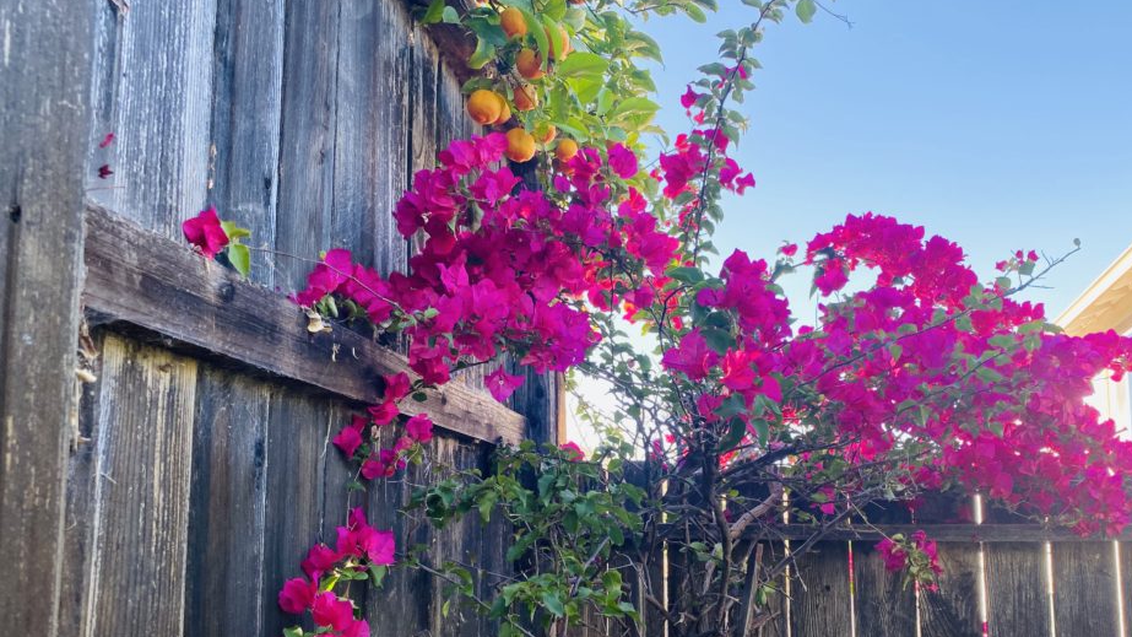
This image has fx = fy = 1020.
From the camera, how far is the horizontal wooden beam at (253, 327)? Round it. 6 ft
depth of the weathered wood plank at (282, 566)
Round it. 7 ft
